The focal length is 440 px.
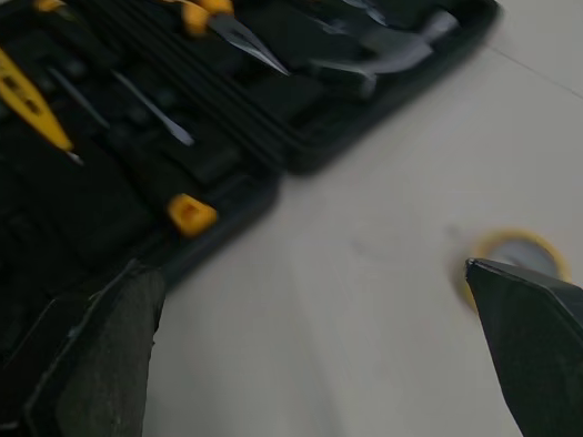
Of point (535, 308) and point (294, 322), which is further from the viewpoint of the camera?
point (294, 322)

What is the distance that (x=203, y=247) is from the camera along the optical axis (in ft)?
0.660

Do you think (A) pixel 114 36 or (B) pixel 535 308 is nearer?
(B) pixel 535 308

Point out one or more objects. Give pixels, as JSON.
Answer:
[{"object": "roll", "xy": [514, 256]}]

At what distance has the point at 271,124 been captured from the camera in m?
0.234

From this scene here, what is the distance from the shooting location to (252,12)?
287 mm

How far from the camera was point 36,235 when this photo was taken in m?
0.209

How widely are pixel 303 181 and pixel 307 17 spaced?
11.8cm

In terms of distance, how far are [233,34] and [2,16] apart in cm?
15.5

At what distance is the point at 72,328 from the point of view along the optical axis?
0.062m

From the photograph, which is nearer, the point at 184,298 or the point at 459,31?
the point at 184,298

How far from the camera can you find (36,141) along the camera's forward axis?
0.784ft

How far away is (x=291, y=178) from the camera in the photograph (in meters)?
0.240

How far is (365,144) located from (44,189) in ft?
0.572

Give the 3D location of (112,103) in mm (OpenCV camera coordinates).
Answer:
(-104, -67, 253)

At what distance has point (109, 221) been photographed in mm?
212

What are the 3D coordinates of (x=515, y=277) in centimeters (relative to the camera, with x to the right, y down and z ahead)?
(4.2, 1.1, 8.1)

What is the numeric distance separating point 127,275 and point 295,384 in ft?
0.409
